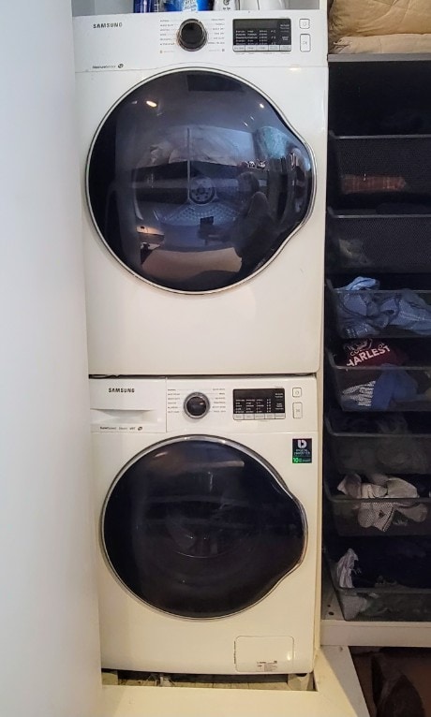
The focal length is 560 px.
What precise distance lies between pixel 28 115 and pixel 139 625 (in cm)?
110

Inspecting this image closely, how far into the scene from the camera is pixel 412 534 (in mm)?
1361

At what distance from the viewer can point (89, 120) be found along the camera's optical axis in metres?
1.15

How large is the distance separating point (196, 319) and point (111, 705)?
0.90 m

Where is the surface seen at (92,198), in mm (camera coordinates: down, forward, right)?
(-332, 1167, -256)

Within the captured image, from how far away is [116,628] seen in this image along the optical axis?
131 centimetres

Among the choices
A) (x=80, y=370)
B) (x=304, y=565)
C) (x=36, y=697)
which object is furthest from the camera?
(x=304, y=565)

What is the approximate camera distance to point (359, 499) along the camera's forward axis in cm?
133

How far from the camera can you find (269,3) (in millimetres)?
1220

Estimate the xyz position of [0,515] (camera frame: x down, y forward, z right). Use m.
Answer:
(0.21, 0.74, -0.28)

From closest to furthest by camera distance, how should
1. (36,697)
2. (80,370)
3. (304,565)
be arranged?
(36,697)
(80,370)
(304,565)

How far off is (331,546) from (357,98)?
116 centimetres

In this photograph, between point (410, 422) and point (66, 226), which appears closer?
point (66, 226)

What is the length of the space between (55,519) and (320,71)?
3.25 feet

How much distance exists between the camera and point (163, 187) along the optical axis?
1157 mm

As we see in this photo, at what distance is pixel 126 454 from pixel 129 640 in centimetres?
46

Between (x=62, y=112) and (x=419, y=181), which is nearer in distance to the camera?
(x=62, y=112)

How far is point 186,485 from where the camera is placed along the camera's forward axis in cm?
126

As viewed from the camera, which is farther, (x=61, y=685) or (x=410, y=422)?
(x=410, y=422)

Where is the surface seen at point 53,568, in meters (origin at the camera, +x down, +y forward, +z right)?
(0.34, 0.92, -0.26)

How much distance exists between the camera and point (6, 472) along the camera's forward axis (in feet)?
2.47

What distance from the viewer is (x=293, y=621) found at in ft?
4.27

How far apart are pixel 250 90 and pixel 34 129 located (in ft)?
1.62
